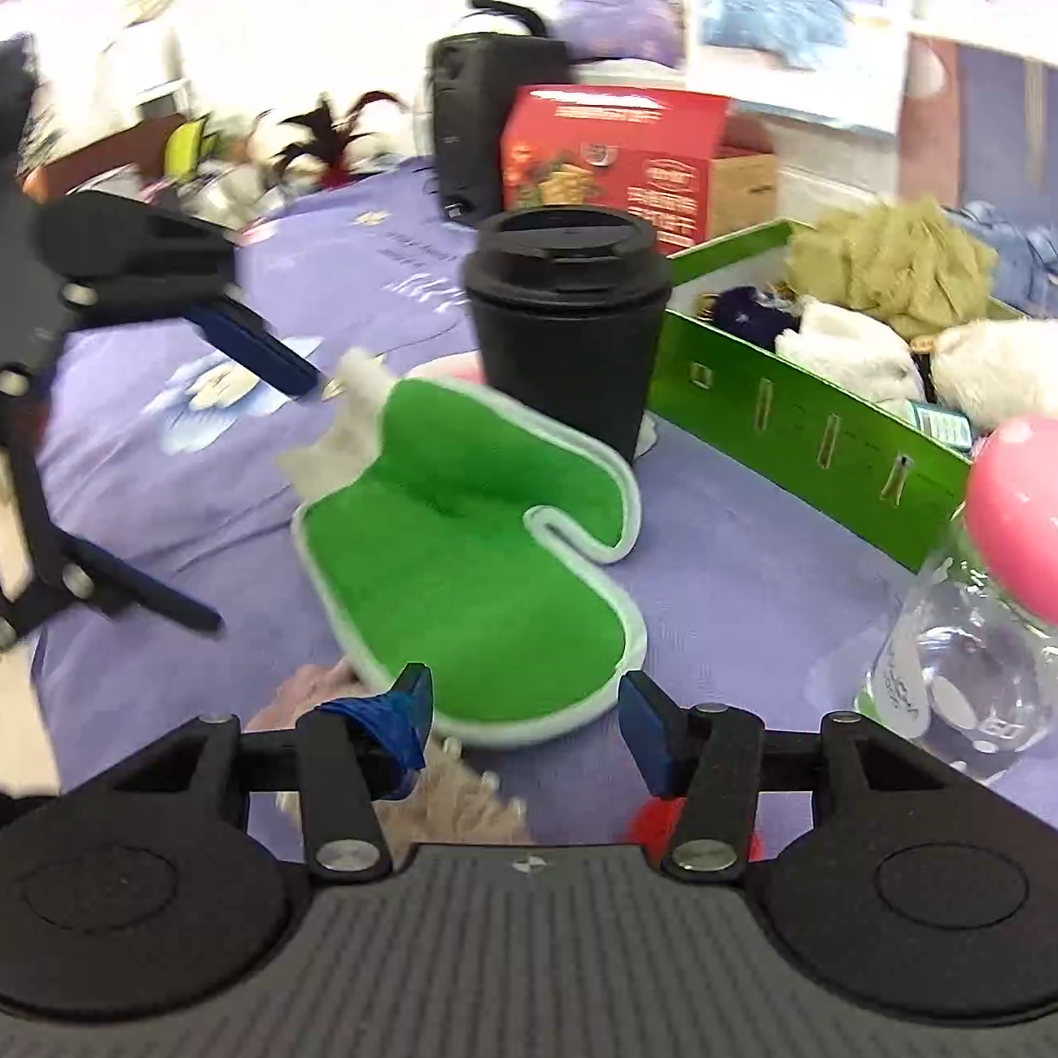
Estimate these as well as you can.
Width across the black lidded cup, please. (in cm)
7.5 centimeters.

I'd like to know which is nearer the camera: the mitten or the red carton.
The mitten.

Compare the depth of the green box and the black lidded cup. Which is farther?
The green box.

